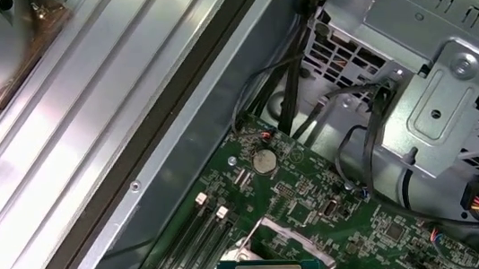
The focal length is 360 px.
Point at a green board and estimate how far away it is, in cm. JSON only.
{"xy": [382, 252], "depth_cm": 29.3}
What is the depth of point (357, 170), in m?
0.31
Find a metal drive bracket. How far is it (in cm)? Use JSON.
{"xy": [432, 117], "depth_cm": 22.2}
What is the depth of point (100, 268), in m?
0.20
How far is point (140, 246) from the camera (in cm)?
26.0
